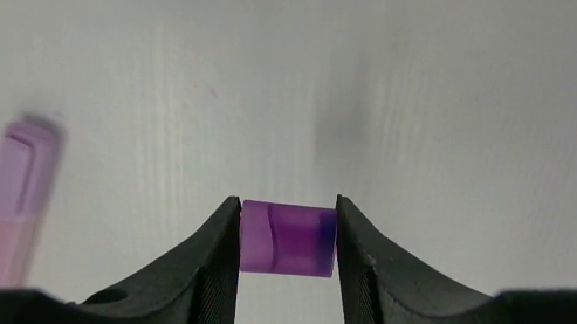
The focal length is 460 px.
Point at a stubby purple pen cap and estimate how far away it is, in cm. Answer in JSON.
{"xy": [286, 238], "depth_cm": 15.6}
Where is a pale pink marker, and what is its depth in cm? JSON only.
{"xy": [28, 146], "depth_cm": 20.3}
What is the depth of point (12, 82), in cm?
20.9
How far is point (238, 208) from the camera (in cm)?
14.0
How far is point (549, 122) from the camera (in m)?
0.195
